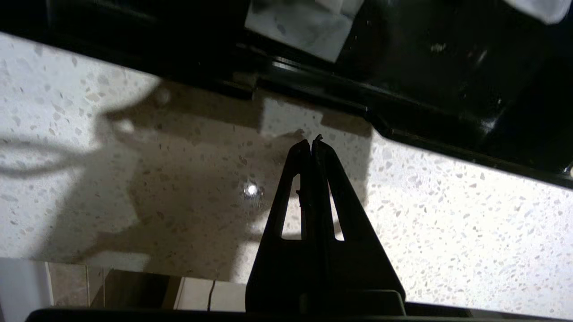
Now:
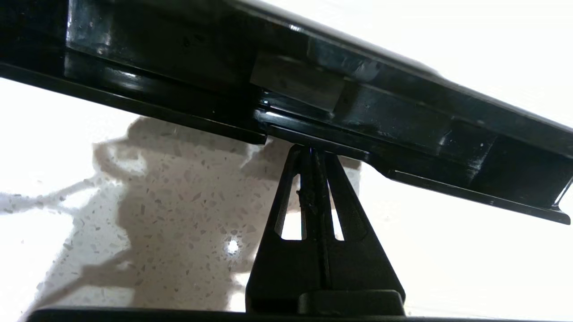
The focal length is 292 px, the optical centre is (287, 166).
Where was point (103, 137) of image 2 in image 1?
out of view
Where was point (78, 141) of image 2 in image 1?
out of view
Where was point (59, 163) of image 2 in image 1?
out of view
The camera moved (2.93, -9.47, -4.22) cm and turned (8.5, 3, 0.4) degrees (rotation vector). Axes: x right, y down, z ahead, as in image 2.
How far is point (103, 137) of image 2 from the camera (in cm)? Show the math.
Same point in image 1: out of view, so can't triangulate
Depth ≈ 13.6 cm
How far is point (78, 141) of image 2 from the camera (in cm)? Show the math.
Same point in image 1: out of view, so can't triangulate
Depth ≈ 13.4 cm
